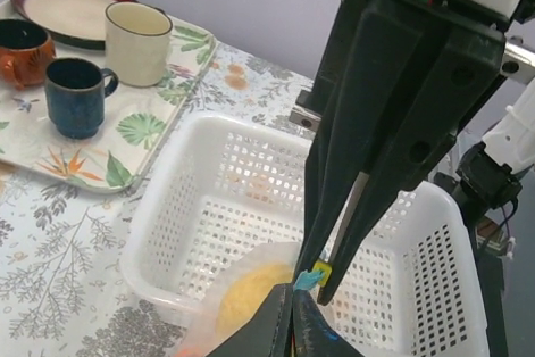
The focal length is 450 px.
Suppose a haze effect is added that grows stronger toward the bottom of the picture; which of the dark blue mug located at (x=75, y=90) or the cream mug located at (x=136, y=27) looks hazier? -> the dark blue mug
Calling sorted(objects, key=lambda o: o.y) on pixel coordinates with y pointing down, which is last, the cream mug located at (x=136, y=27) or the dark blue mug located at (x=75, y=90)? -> the dark blue mug
